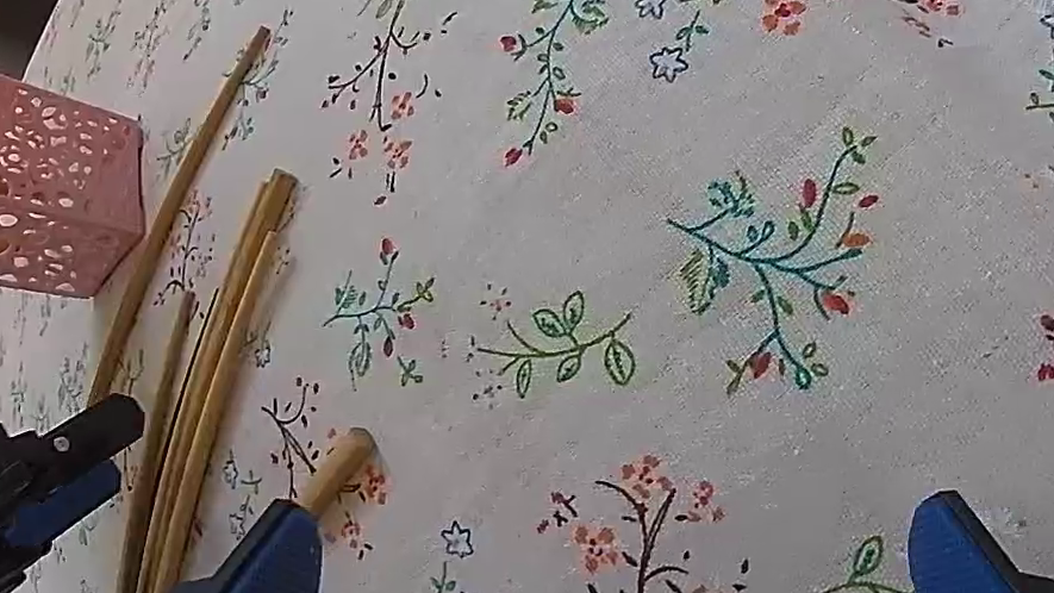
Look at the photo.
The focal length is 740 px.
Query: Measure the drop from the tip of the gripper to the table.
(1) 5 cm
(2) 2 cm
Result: (2) 2 cm
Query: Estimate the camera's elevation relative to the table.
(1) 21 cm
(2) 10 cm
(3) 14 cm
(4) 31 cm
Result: (3) 14 cm
